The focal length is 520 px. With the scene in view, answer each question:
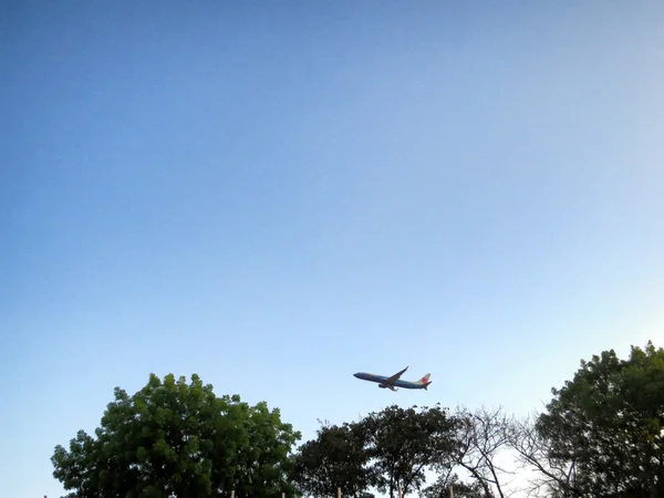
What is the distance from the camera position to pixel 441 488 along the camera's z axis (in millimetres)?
29906

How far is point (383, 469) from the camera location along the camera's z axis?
30984mm

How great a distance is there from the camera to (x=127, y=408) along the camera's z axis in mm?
24000

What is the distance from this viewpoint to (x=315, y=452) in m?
31.3

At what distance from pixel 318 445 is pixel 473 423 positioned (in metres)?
9.34

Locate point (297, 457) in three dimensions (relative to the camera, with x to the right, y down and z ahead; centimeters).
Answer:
(-215, 1285, 3200)

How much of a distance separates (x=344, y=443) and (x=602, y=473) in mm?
13661

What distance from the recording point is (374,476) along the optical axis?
3070 cm

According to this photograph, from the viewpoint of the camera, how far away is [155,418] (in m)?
22.8

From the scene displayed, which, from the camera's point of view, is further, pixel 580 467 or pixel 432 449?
pixel 432 449

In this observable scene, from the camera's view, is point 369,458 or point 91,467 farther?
point 369,458

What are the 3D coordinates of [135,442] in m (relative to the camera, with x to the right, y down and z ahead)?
(-8.57, 8.42, 22.66)

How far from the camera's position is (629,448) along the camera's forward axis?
24.6 metres

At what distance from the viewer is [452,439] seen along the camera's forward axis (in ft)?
99.2

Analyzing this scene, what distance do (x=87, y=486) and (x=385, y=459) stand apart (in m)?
16.3

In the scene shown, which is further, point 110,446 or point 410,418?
point 410,418

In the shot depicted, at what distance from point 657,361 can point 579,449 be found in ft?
18.6

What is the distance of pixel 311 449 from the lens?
31625 millimetres

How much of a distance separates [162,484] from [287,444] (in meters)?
6.59

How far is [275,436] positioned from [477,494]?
12107 mm

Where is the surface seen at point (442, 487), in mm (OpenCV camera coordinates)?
(6348, 13748, 29953)
